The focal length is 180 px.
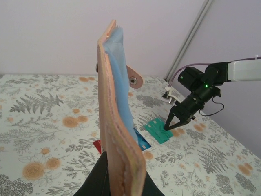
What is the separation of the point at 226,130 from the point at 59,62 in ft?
2.62

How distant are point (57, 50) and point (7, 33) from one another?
16.2cm

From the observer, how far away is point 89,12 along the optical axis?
60.1cm

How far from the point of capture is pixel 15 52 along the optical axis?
54.1 centimetres

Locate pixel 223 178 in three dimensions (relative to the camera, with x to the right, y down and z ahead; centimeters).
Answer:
(27.3, 24.0, 54.3)

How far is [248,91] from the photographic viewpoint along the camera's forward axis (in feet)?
2.57

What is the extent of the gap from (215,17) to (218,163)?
67.1 centimetres

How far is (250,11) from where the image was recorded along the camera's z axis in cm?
76.3

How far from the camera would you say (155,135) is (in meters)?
0.59

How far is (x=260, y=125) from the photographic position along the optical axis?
2.491ft

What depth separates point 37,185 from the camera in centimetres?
32.8

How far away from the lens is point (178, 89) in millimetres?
1035

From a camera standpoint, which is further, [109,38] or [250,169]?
[250,169]

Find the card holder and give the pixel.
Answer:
(118, 118)

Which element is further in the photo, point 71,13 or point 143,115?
point 143,115

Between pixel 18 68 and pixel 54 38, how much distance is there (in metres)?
0.16

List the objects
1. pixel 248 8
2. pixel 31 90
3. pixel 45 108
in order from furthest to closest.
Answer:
pixel 248 8 > pixel 31 90 > pixel 45 108

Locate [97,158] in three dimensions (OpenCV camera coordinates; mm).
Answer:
(-83, 149, 433)
